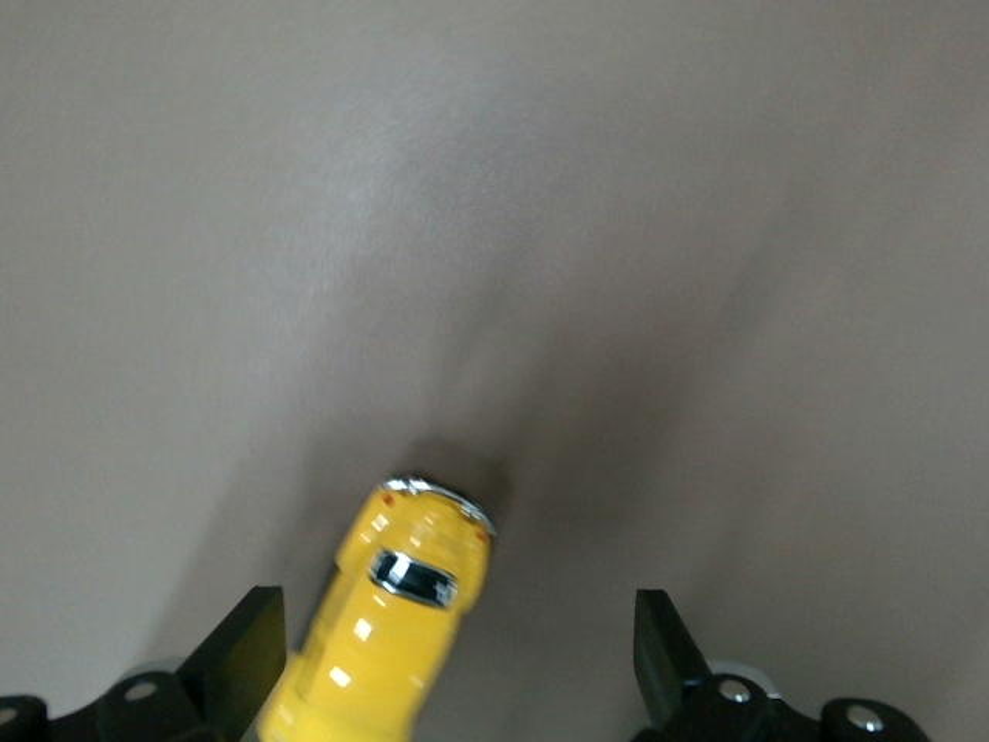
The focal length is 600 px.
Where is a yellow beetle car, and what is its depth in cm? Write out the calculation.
Pixel: (413, 552)
Edges: (323, 599), (446, 658)
Size in the image = √((446 − 323)² + (658 − 599)²) = 136 px
Real size ≈ 4.1 cm
Distance from the camera = focal length × real size / size in the image = 600 × 4.1 / 136 = 18.1 cm
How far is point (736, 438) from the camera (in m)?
0.207
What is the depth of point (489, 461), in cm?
20.0
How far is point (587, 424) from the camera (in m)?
0.201
